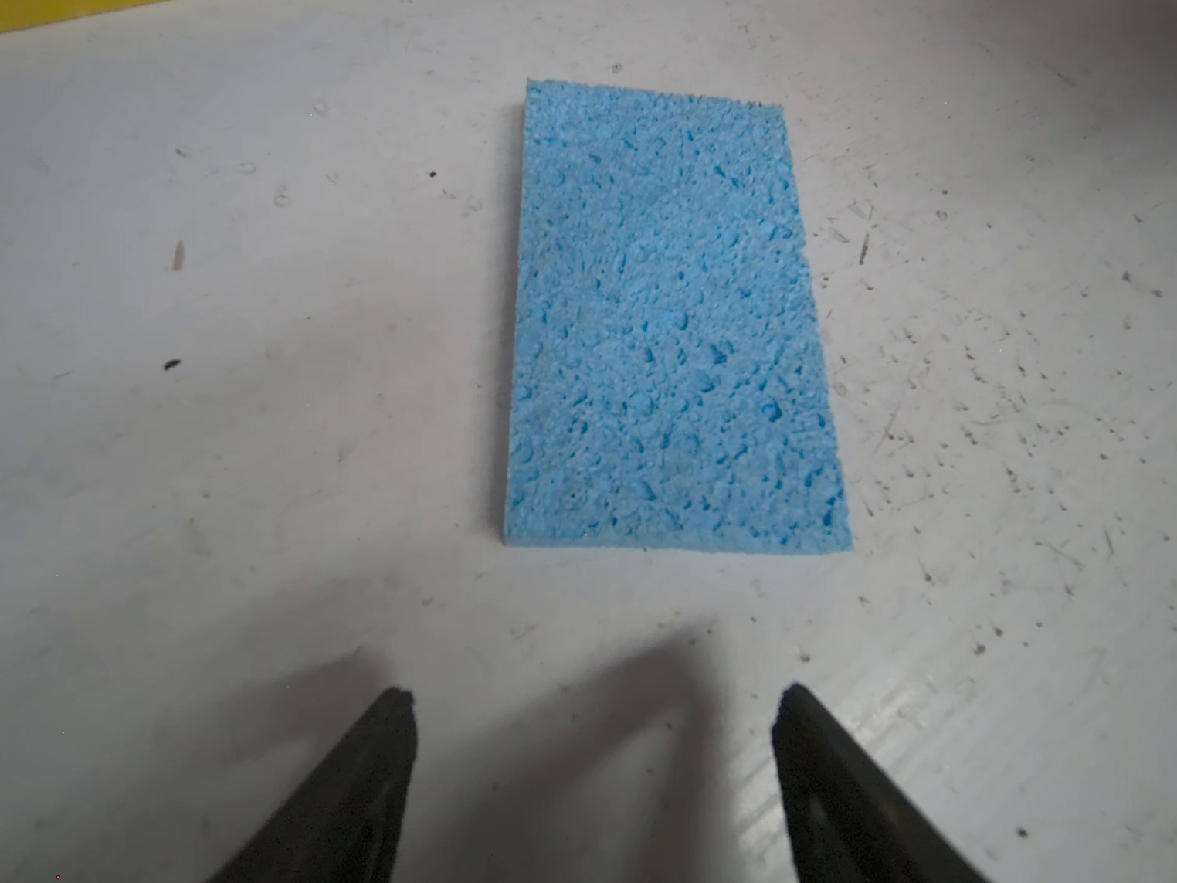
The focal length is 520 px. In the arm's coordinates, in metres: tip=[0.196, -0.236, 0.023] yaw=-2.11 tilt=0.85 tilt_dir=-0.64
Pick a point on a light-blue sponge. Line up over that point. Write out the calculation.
Light-blue sponge: pixel (674, 434)
Where the gripper would land: (582, 696)
Gap right in the picture ≈ 0.019 m
Gap up in the picture ≈ 0.051 m
Picture right, in the arm's axes = (cos(yaw), sin(yaw)) = (cos(-2.11), sin(-2.11)) = (-0.513, -0.858)
Picture up, in the arm's axes = (-sin(yaw), cos(yaw)) = (0.858, -0.513)
Move = gap right * picture right + gap up * picture up = 0.019 * (-0.513, -0.858) + 0.051 * (0.858, -0.513) = (0.034, -0.042) m
New position = tip + move = (0.196, -0.236) + (0.034, -0.042) = (0.230, -0.278) m
Length of the move = sqrt(0.034^2 + (-0.042)^2) = 0.054 m
Lined up before the move (within 0.02 m)? 0.054 >= 0.02, so no
